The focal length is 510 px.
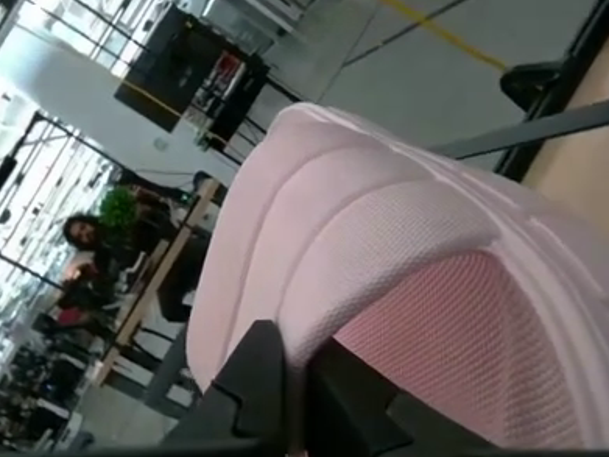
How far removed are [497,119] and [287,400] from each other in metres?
2.338

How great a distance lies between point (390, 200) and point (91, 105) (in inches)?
146.63

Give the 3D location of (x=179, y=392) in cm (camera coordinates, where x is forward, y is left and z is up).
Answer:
(271.6, 69.7, -91.5)

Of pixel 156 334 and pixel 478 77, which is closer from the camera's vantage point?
pixel 478 77

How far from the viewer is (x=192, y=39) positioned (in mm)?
2750

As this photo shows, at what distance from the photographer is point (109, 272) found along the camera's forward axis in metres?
2.807

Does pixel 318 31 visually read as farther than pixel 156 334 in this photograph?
Yes

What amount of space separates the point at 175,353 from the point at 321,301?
2.584m

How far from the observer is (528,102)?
0.542m

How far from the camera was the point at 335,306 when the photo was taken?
9.0cm

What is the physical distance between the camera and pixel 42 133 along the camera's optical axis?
117.46 inches

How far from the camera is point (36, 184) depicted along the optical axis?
11.216ft

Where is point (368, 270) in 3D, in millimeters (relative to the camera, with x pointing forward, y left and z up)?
(92, -11, -8)

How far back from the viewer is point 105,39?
12.623 feet

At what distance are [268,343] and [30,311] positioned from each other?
4.844 metres

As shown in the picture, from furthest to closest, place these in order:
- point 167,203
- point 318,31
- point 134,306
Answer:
point 318,31 > point 167,203 > point 134,306

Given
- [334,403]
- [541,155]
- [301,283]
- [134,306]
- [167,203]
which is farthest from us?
[167,203]

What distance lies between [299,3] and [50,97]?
267.4 centimetres

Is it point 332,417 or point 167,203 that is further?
point 167,203

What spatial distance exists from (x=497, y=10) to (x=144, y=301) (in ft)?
7.840

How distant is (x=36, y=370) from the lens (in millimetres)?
4059

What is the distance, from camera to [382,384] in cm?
7.6

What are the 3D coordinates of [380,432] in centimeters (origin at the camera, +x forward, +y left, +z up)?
(6.2, -0.9, -2.5)
